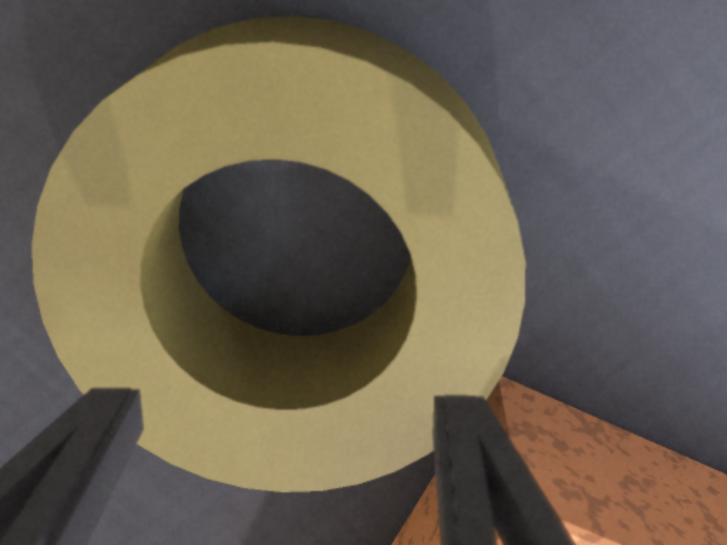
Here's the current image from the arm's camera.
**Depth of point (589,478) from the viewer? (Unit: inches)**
Roughly 4.4 in.

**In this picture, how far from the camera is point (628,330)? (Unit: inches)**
Roughly 4.8 in.

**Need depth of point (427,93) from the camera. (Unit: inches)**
Roughly 3.6 in.

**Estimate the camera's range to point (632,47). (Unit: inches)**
Roughly 4.2 in.

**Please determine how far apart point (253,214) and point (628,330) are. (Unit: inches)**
Roughly 2.2 in.

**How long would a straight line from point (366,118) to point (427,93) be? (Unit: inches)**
Roughly 0.3 in.

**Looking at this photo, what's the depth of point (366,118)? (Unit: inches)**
Roughly 3.6 in.

